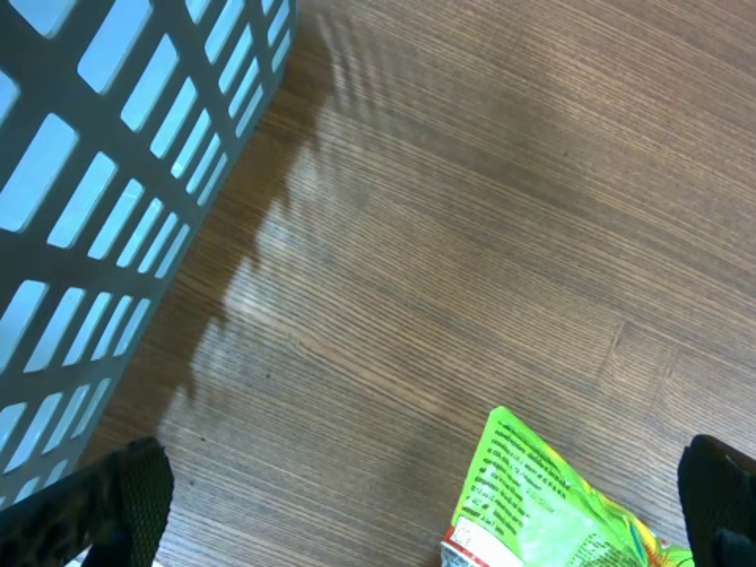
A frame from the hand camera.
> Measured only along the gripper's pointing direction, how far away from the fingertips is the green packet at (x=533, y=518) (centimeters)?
That'd be 10.3 centimeters.
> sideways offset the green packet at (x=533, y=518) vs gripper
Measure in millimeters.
Something like 52 millimeters to the right.
